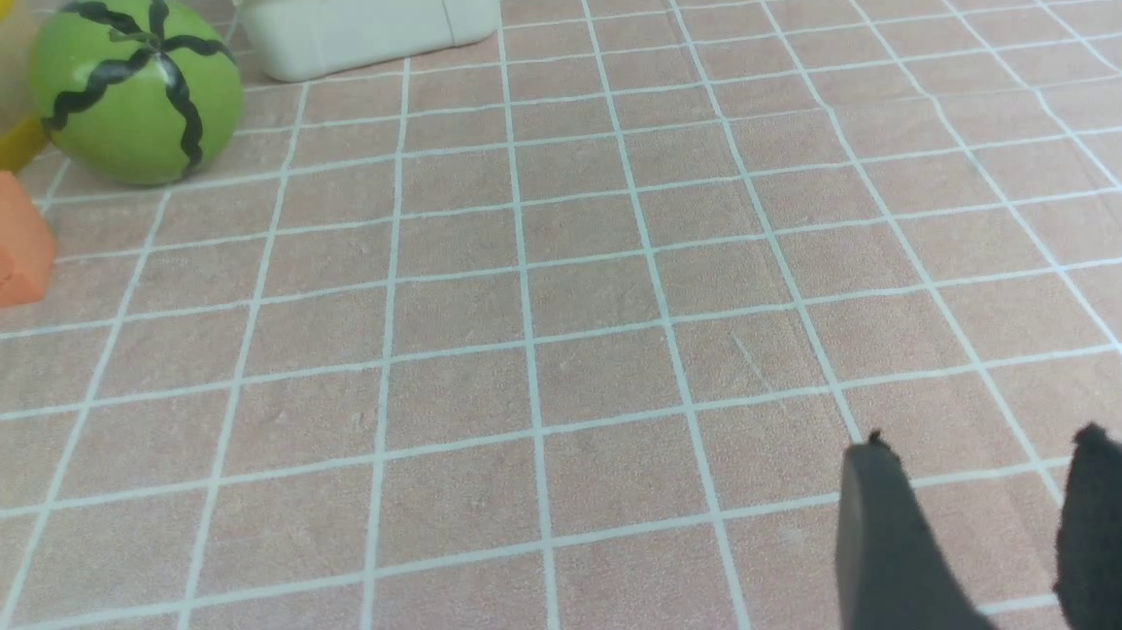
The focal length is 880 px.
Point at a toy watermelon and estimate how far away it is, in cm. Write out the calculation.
Position in the image: (137, 87)
Endpoints: (48, 133), (221, 38)
Span in pixels = sqrt((221 - 48)**2 + (133 - 38)**2) = 197 px
Physical span ~ 7.4 cm
Distance = focal length * physical span / span in pixels = 880 * 7.4 / 197 = 33.1 cm
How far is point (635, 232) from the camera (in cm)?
34.7
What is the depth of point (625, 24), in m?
0.482
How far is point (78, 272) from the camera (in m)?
0.363
